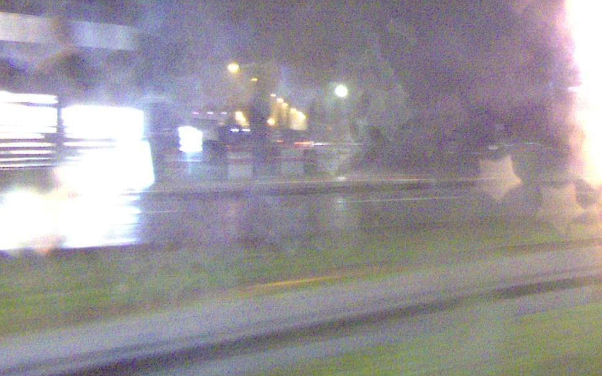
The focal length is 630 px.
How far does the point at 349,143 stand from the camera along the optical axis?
27736mm

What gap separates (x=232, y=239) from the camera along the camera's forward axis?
7.42m

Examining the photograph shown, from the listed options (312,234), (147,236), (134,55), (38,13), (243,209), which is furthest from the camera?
(134,55)

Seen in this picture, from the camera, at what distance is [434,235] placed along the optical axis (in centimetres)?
777

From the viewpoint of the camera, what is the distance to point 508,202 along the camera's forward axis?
11.6m

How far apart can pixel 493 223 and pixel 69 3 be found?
21.8m

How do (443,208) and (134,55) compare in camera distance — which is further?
(134,55)

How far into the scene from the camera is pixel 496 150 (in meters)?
52.7

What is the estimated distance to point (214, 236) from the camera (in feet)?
24.4

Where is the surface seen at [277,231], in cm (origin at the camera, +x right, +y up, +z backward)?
(-25, -50, -775)

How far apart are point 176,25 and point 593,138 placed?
43656 millimetres

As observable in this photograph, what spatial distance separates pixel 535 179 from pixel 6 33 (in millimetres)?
19660

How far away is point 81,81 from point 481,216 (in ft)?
69.0

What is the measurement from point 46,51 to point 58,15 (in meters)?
1.44

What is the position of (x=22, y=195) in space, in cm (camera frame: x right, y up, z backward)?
(-526, -9, -1301)

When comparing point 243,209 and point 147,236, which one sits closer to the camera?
point 147,236

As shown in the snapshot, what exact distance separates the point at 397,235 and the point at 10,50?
2126 cm

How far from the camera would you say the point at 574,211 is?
9.44 m

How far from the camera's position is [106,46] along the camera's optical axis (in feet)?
86.5

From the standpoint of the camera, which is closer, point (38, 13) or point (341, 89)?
point (38, 13)

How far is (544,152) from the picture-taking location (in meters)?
42.6

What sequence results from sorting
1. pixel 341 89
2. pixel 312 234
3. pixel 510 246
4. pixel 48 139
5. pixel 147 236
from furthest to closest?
1. pixel 341 89
2. pixel 48 139
3. pixel 147 236
4. pixel 312 234
5. pixel 510 246

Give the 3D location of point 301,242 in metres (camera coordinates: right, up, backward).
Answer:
(0.03, -0.59, -7.41)
